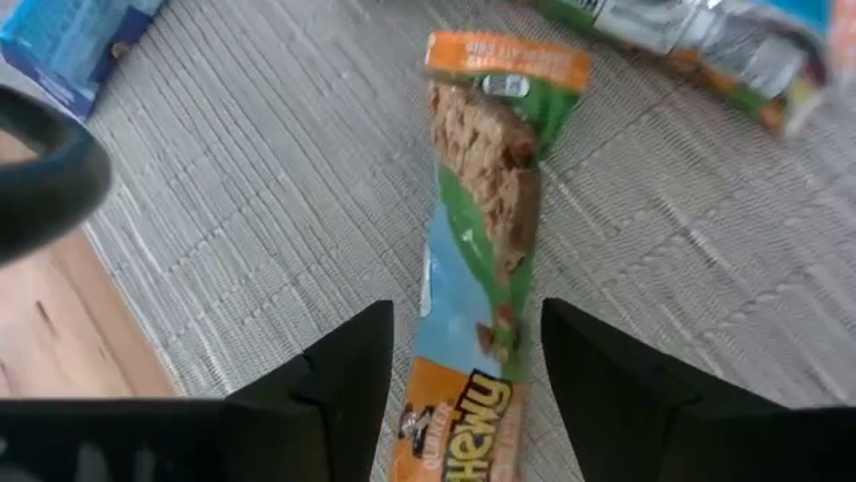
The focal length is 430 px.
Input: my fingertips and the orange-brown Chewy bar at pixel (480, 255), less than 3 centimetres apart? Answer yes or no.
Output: Yes
